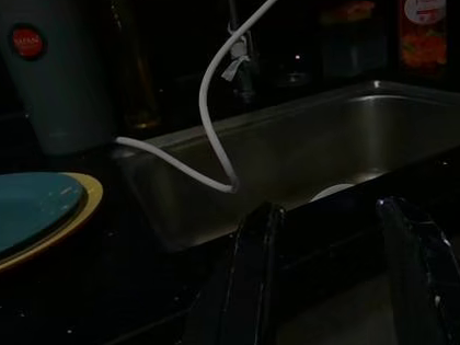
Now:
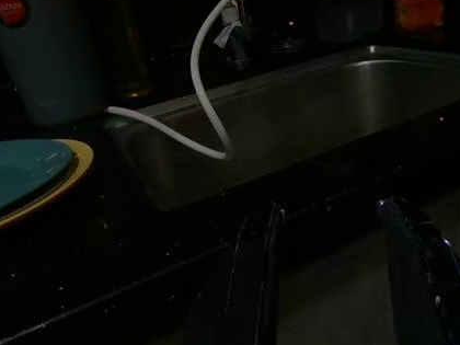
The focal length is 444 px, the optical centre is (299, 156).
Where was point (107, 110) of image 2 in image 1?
[116, 140]
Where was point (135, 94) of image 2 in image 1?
[143, 125]
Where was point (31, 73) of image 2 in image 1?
[43, 105]
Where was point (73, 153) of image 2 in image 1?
[84, 190]
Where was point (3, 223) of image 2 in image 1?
[15, 262]
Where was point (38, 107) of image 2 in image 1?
[49, 138]
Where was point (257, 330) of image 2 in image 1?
on the gripper
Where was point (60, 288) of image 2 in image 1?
[69, 331]
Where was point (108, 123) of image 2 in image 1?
[116, 153]
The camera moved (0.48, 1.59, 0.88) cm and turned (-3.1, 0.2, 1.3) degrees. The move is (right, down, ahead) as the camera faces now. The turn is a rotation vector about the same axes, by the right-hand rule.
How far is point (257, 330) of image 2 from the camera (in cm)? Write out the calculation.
Same point in image 1: it moves with the camera, so can't triangulate
Estimated depth ≈ 6.7 cm
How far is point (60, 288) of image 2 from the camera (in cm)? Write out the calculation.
Same point in image 1: (69, 331)
Lens distortion: small
Without the rotation = (69, 331) rotated by (3.1, -0.2, -1.3) degrees = (75, 309)
Disparity in y = 309 − 288 = 21 px
Pixels from centre = 309 − 156 = 153 px
Depth = (focal length × move down − pixels from centre × move ahead) / disparity = (444 × 1.59 − 153 × 0.88) / 21 = (705.96 − 134.64) / 21 = 571.32 / 21 = 27.2 cm
